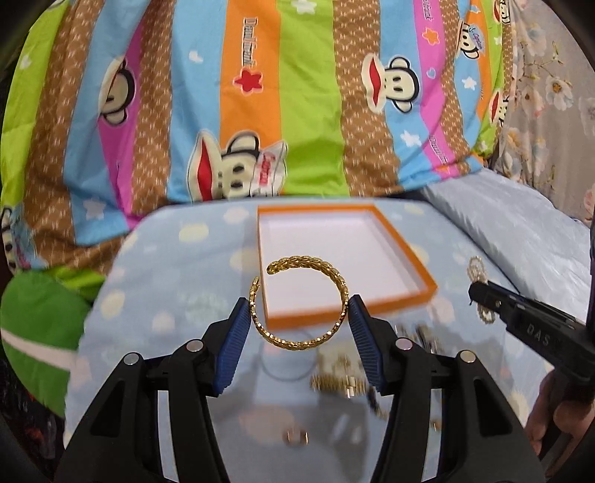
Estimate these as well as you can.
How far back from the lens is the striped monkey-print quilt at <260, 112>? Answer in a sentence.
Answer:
The striped monkey-print quilt at <260, 112> appears at a camera distance of 0.430 m.
